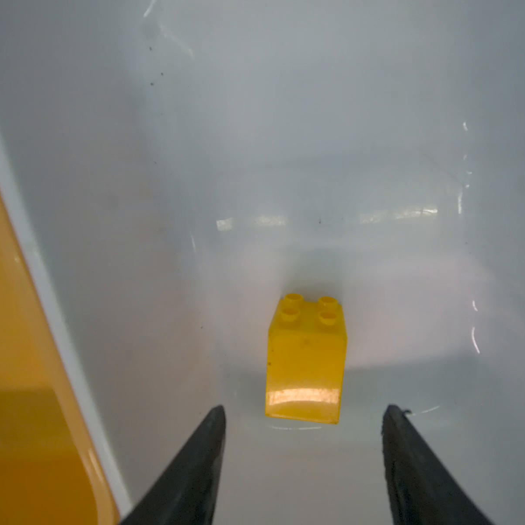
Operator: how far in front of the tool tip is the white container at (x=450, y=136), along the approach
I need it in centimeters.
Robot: 7
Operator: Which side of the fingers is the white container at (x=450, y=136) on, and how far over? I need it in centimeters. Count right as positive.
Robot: 7
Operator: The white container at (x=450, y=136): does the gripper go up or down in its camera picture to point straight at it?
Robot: up
